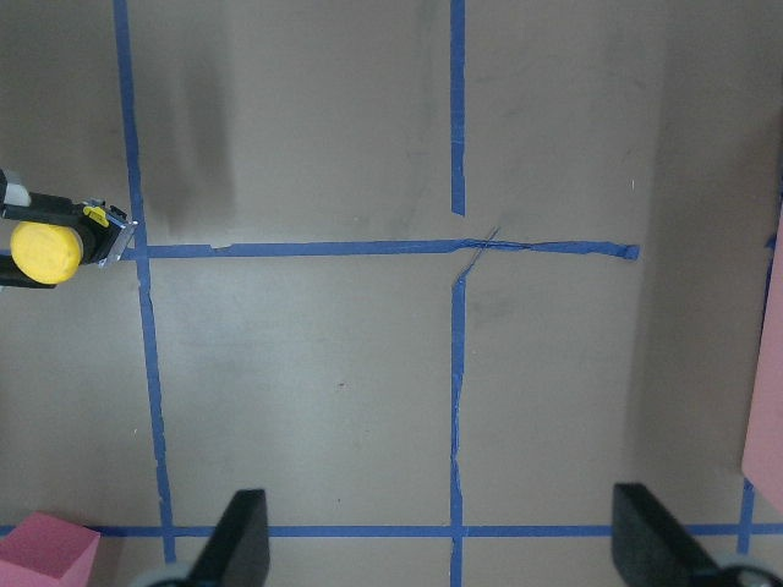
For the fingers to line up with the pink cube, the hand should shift 28 cm to the left.
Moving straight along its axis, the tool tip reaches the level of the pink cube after 26 cm.
